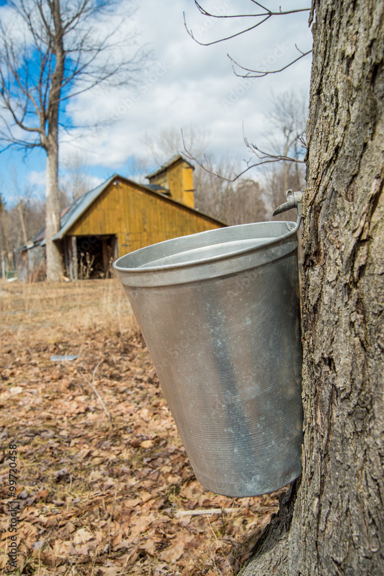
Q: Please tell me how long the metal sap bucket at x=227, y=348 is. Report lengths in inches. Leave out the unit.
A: 13.1
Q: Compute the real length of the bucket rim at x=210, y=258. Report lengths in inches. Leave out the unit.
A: 8.9
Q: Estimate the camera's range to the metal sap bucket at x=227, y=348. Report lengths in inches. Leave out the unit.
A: 22.4
